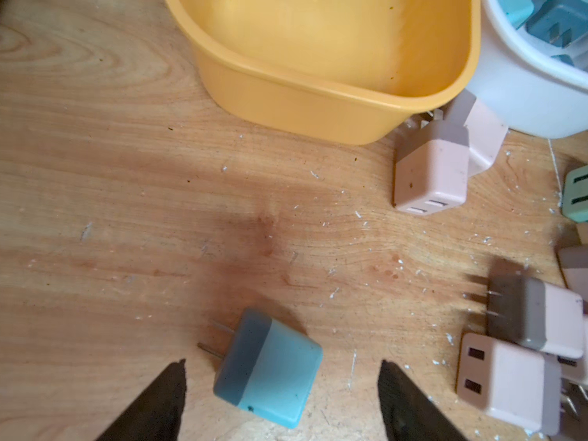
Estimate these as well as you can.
[request] Tell me how wide the blue plug is. Reply in plain English.
[reply] The breadth of the blue plug is about 4.4 centimeters.
[request] Along the viewing direction, how far away is the blue plug? Reply in plain English.
[reply] The blue plug is at a depth of 12.5 centimeters.
